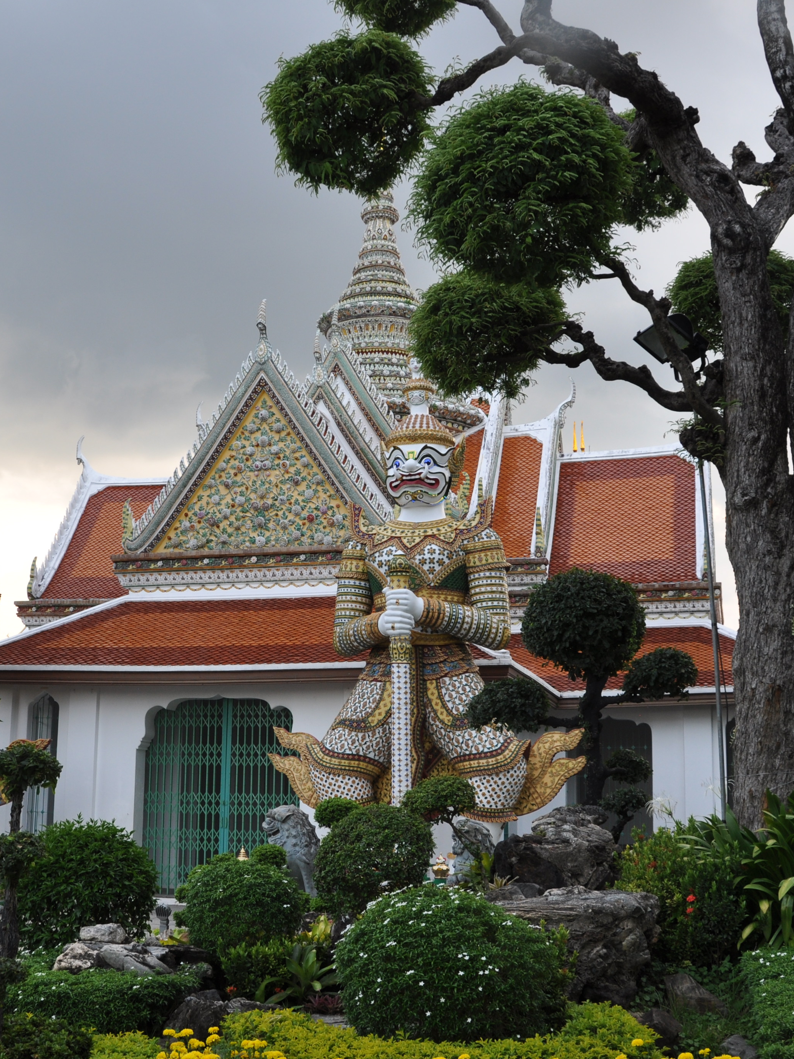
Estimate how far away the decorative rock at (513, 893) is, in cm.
735.2
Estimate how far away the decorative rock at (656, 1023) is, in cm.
598.0
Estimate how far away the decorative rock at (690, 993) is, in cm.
669.9
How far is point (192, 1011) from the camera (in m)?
6.066
